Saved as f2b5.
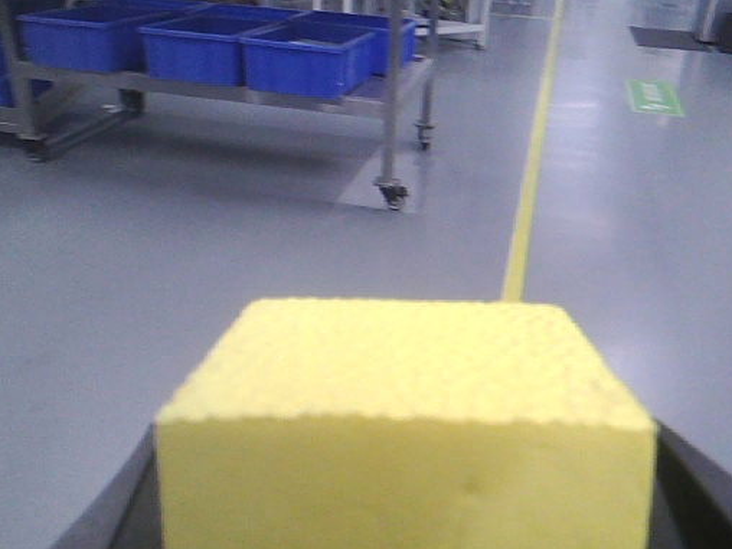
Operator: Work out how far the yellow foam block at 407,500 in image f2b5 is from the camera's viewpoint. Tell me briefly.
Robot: 7.5 cm or so.
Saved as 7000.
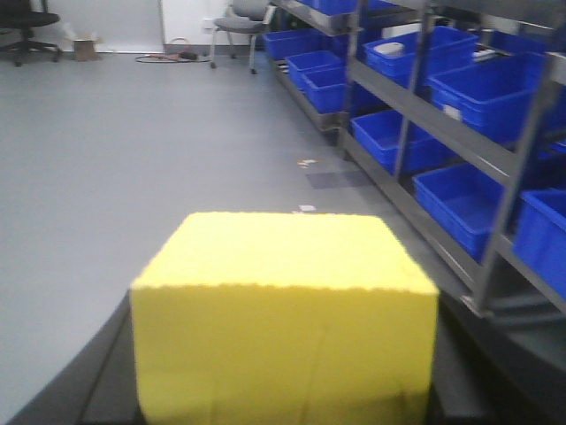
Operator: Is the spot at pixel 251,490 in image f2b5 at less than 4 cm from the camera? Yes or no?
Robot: no
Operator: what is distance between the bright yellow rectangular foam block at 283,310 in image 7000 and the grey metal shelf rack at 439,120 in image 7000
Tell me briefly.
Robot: approx 167.0 cm
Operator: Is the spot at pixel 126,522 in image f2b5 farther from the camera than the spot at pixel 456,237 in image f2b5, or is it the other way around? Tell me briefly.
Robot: I think the spot at pixel 456,237 in image f2b5.
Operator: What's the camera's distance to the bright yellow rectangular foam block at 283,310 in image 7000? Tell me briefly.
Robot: It's 7.4 cm away.
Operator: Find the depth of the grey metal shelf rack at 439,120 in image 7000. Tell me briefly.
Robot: It's 161.2 cm away.
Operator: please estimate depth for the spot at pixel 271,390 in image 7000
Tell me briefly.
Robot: That's 7.9 cm.
